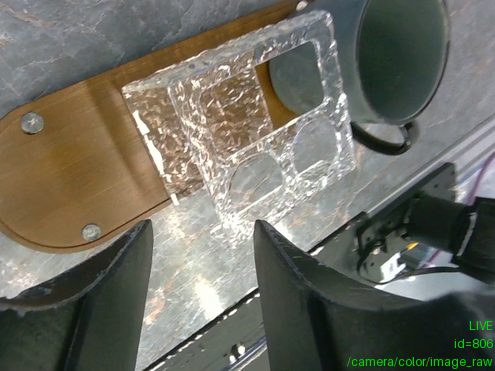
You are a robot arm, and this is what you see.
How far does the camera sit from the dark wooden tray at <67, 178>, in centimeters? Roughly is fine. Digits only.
21
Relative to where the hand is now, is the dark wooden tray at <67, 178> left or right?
left
